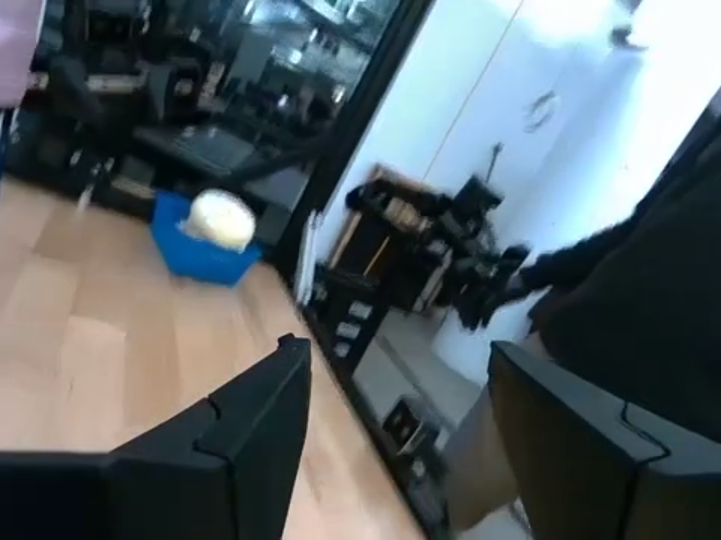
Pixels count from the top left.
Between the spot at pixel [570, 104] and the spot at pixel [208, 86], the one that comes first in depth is the spot at pixel [208, 86].
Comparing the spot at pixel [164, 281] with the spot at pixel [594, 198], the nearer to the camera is the spot at pixel [164, 281].
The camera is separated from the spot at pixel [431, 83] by 317 cm.
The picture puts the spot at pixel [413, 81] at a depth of 316 cm.
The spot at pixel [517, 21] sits 308 cm from the camera.
